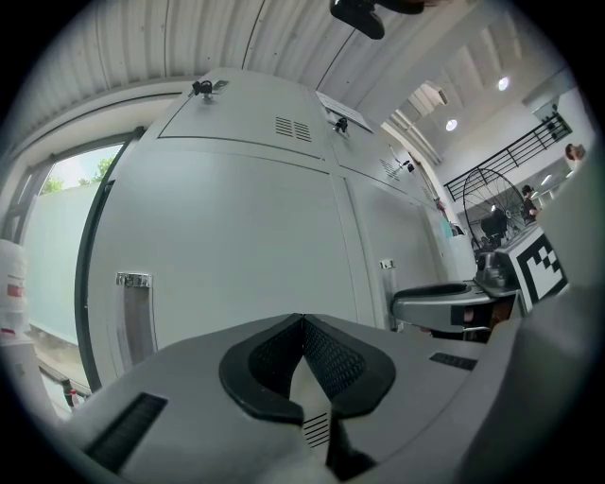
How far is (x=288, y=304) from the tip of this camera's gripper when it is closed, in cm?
2.8

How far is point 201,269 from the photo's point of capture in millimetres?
106

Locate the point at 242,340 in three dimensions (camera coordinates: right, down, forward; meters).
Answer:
(-0.032, 0.051, 0.063)

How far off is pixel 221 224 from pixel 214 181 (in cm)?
5.3

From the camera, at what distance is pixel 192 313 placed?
0.301ft

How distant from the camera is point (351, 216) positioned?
0.20m

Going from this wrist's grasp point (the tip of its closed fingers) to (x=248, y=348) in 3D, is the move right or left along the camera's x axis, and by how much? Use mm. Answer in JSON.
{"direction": "left", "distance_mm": 34}

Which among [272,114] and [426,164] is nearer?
[272,114]

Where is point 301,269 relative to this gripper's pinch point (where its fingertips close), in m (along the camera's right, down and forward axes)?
(-0.010, -0.026, 0.033)

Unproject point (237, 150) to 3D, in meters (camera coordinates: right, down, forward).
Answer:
(-0.085, -0.121, 0.158)

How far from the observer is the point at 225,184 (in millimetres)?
138

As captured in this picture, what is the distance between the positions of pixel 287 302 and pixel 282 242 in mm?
59

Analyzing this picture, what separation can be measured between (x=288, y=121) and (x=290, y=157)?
0.370 feet

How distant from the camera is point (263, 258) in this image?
131 millimetres

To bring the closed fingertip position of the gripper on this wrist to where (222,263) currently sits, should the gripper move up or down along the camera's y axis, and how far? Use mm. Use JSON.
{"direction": "up", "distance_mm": 35}

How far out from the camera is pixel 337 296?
15.1cm

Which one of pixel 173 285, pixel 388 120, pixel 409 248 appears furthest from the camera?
pixel 388 120

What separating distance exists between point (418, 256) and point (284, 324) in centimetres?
31.7

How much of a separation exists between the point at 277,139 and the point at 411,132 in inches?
210.16

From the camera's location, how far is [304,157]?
0.20m

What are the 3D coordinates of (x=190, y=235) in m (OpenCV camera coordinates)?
(-0.101, -0.006, 0.109)

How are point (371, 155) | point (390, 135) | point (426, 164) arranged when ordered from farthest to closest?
1. point (426, 164)
2. point (390, 135)
3. point (371, 155)

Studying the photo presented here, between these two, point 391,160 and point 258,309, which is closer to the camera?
point 258,309

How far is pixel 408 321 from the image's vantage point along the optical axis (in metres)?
0.12

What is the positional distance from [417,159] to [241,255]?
19.923 feet

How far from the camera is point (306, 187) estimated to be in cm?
18.3

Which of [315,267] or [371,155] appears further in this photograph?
[371,155]
